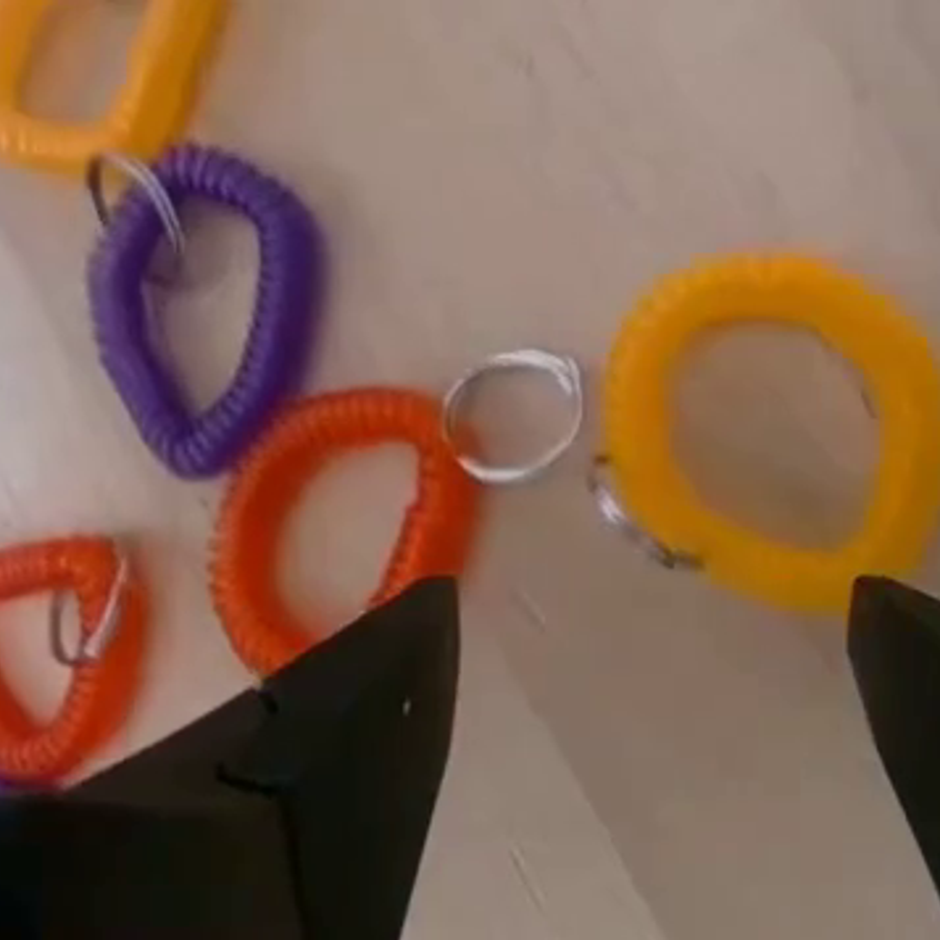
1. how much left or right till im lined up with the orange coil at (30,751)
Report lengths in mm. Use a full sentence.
The horizontal offset in the image from the tool tip to the orange coil at (30,751) is 118 millimetres left.
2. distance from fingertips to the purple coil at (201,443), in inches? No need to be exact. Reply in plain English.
Straight-line range from the fingertips to the purple coil at (201,443): 4 inches.
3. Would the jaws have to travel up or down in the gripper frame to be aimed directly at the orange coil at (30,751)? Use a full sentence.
For pointing at the orange coil at (30,751), the required vertical shift in the end effector's frame is down.
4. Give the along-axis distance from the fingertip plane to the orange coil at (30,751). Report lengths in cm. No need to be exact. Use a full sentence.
Only counting the approach direction, the orange coil at (30,751) is forward of the fingertip plane by 4 centimetres.
